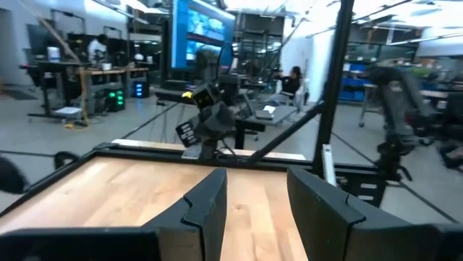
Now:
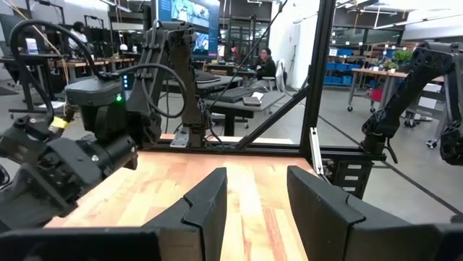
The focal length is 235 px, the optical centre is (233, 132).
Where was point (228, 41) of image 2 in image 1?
[241, 54]
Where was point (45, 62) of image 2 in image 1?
[64, 70]
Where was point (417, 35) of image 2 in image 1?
[432, 52]
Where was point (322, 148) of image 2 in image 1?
[335, 165]
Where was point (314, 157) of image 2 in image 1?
[326, 173]
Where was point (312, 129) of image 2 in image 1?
[325, 146]
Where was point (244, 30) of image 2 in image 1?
[256, 43]
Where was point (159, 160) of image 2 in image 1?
[171, 171]
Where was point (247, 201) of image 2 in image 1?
[258, 217]
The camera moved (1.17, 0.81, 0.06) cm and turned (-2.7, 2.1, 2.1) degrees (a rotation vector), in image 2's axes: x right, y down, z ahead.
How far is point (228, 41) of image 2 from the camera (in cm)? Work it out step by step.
Match in image 1: (241, 54)
Lens distortion: small
With the camera's turn undone = (241, 54) rotated by (2.7, -2.1, -2.1) degrees = (229, 41)
Shift in x = 229 - 228 = 1 px, too small to triangulate
Depth: about 488.0 cm
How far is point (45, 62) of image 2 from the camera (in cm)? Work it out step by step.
Match in image 1: (64, 70)
Lens distortion: small
With the camera's turn undone = (64, 70) rotated by (2.7, -2.1, -2.1) degrees = (46, 63)
Shift in x = 46 - 45 = 1 px, too small to triangulate
Depth: about 364.7 cm
